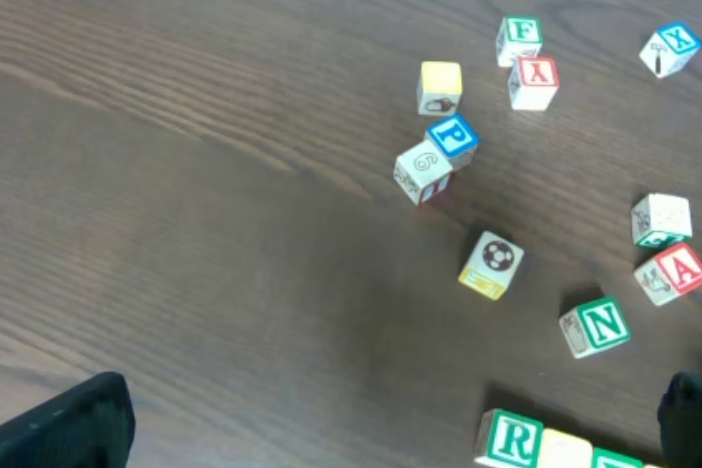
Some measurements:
The vector from the pale wooden cube seen at (497,256) to the plain-sided block seen at (659,213) has a length of 12.7 cm.
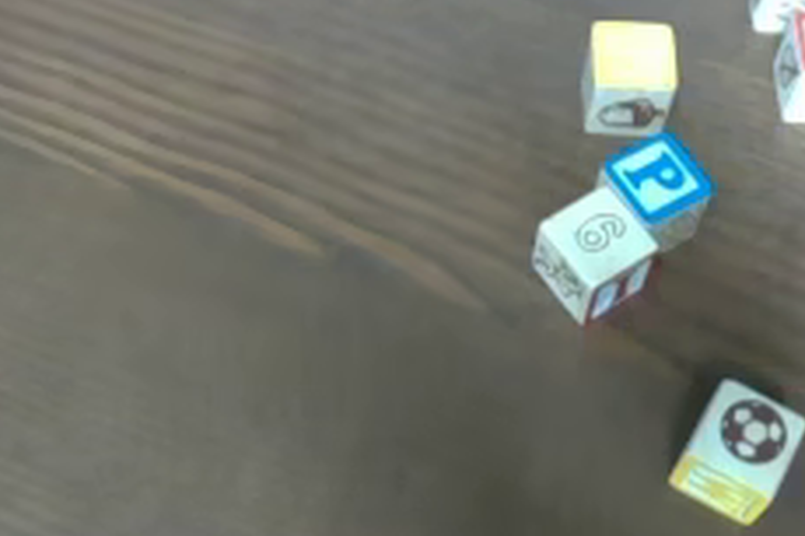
The vector from the pale block seen at (596,243) to the pale wooden cube seen at (750,432) has a length of 8.1 cm.
